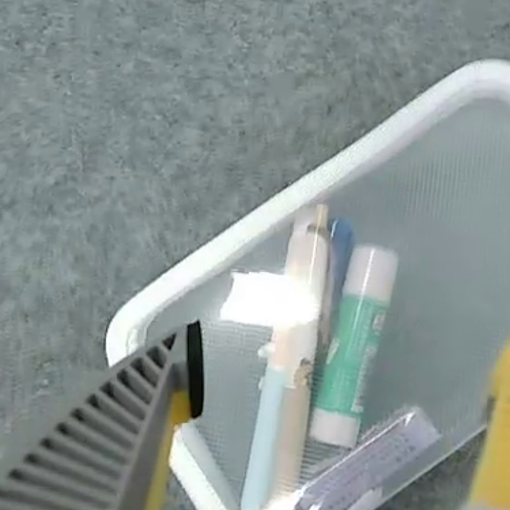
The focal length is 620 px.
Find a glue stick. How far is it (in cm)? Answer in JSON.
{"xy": [336, 418], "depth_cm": 25.3}
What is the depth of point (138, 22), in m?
0.302
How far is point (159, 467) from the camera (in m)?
0.101
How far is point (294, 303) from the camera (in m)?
0.270
